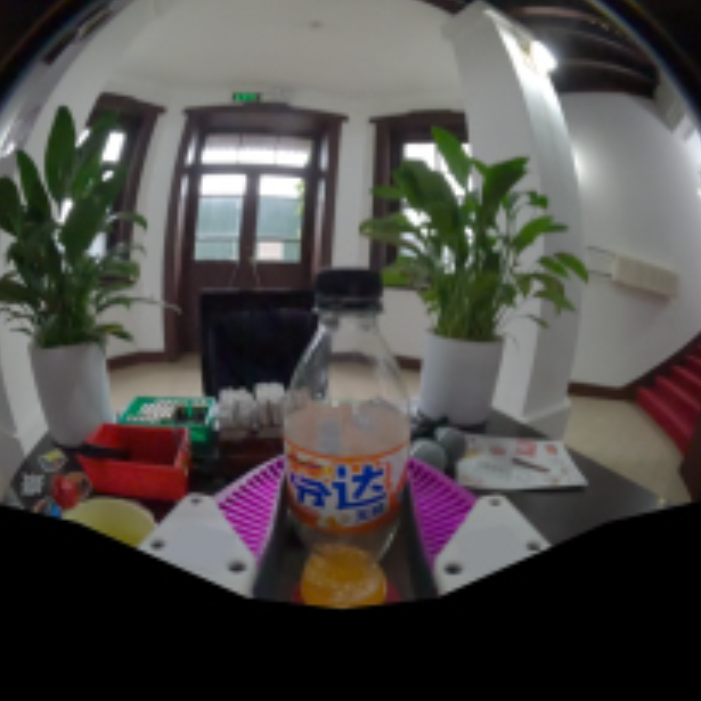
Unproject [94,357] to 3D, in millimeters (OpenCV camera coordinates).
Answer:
(-386, 16, 323)

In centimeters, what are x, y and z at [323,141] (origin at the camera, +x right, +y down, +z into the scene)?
(-33.3, -262.2, 308.6)

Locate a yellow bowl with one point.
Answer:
(111, 521)

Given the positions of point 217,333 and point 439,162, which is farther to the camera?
point 439,162

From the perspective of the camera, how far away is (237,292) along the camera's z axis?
89.1 cm

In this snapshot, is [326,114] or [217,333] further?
[326,114]

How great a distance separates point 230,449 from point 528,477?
409 mm

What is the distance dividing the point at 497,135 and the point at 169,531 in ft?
5.51

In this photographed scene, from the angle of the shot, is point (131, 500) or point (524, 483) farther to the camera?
point (524, 483)

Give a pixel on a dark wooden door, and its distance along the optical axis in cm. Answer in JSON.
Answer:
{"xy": [251, 213], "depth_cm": 328.0}

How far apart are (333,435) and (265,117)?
3.98m

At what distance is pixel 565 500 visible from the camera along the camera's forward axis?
10.62 inches

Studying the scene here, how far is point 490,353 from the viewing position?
47.8 cm

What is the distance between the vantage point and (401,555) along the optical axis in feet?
0.76

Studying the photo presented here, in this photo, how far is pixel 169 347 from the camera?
299.3cm

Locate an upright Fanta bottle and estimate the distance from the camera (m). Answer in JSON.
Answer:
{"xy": [343, 435], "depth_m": 0.098}

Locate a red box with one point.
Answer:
[138, 459]

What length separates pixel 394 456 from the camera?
104mm

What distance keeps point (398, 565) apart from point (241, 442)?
250mm

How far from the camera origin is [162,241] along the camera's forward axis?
2750mm

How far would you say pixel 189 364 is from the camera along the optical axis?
302.8cm
